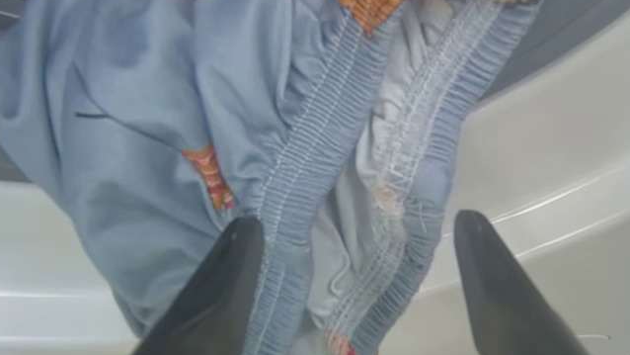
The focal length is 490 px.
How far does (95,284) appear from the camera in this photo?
204 mm

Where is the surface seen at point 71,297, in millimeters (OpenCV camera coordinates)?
(-94, 46, 202)

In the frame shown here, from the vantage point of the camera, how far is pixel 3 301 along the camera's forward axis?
0.646ft

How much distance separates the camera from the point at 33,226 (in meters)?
0.171

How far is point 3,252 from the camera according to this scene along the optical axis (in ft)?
0.597

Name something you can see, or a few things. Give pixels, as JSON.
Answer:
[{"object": "clothes", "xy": [213, 73]}]

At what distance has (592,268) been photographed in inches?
7.39

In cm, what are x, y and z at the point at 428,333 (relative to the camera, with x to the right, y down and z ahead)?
(5.7, 7.9, 24.6)

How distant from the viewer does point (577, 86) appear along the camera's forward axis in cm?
12.6

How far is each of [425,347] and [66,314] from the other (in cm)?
16.8

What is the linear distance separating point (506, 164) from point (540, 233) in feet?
0.126

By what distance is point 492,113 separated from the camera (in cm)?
13.7

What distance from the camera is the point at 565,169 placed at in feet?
0.498
